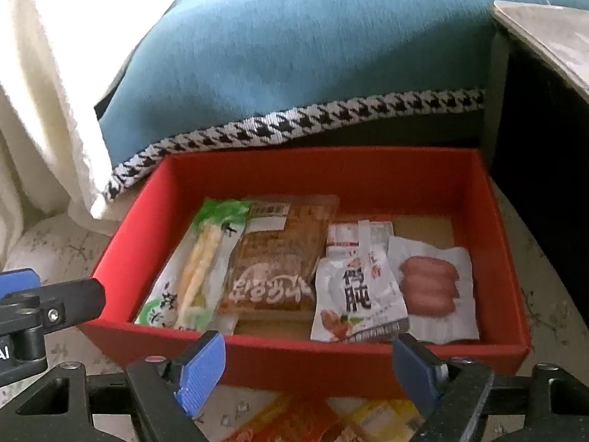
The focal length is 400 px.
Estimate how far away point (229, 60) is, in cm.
28.4
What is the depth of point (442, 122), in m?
0.35
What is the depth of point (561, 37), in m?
0.21
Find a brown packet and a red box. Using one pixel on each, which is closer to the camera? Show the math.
Brown packet: at (269, 282), depth: about 27.9 cm
Red box: at (448, 182), depth: about 31.5 cm
Depths: 27.9 < 31.5
Answer: brown packet
